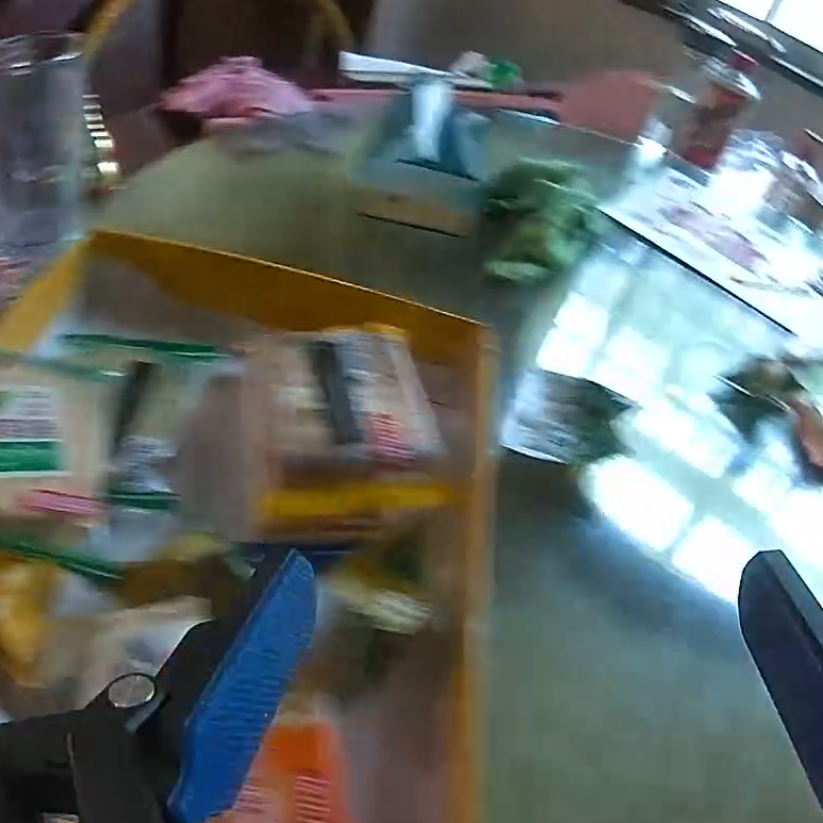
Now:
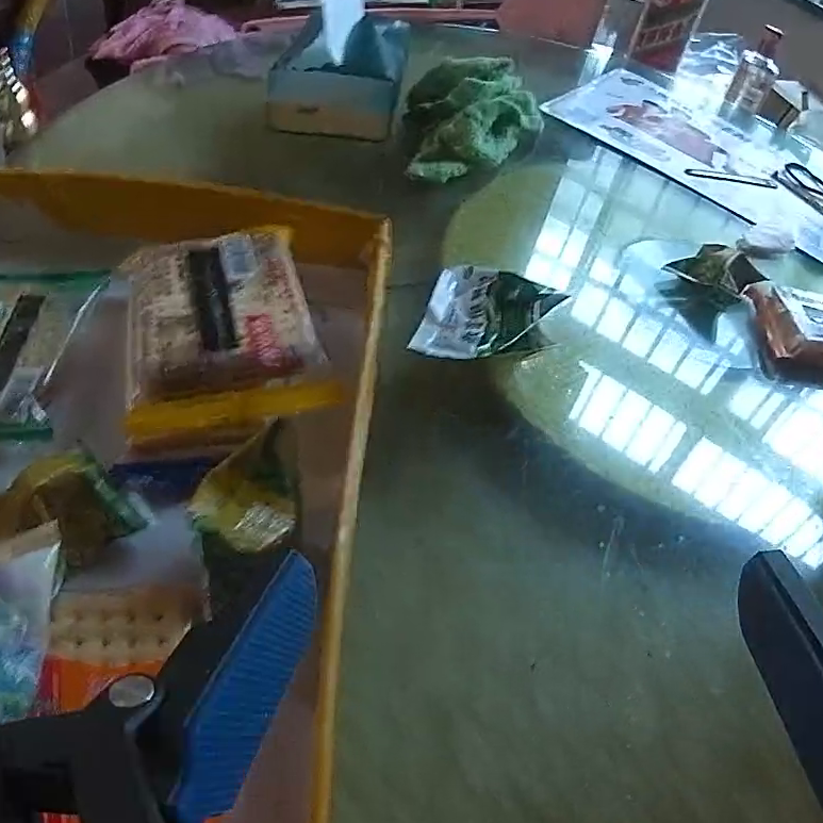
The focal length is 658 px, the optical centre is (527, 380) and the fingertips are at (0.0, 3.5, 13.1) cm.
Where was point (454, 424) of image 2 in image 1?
[539, 516]
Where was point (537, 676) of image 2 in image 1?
[608, 748]
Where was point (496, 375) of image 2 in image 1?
[576, 474]
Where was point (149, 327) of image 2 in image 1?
[278, 415]
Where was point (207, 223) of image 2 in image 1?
[318, 311]
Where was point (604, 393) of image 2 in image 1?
[667, 495]
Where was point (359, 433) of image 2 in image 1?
[476, 530]
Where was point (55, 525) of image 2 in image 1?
[194, 599]
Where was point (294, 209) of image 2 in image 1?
[405, 308]
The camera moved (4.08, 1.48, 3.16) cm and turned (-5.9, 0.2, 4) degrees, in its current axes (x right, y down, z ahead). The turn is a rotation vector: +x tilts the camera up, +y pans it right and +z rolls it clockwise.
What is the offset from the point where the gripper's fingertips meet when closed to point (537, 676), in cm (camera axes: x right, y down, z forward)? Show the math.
Match in image 1: (608, 748)
Lens distortion: too large to triangulate
Estimated depth ≈ 23.9 cm
Right of the camera ≈ 0.4 cm
Down from the camera ≈ 11.6 cm
From the fingertips = (right, down, depth) − fingertips = (0.4, 11.6, 23.9) − (0.0, 3.5, 13.1) = (0.4, 8.1, 10.8) cm
Would closing now pinch that exact spot? no
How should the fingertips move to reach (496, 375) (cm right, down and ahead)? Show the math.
Match in image 1: (576, 474)
Lens distortion: small
Corrected for the turn = (576, 474) rotated by (5.9, -0.2, -4) degrees = (577, 402)
Parallax in x = 577 − 496 = 81 px
Pixels from centre = 577 − 527 = 50 px
Depth = (focal length × move right − pixels from centre × move ahead) / parallax = (658 × 4.08 − 50 × 3.16) / 81 = (2684.64 − 158) / 81 = 2526.64 / 81 = 31.2 cm
Right of the camera = (x − centre x) × depth / focal length = (496 − 527) × 31.2 / 658 = -1.5 cm
Down from the camera = (y − centre y) × depth / focal length = (375 − 380) × 31.2 / 658 = -0.2 cm
From the fingertips = (right, down, depth) − fingertips = (-1.5, -0.2, 31.2) − (0.0, 3.5, 13.1) = (-1.5, -3.7, 18.1) cm
Would closing now pinch that exact spot? no
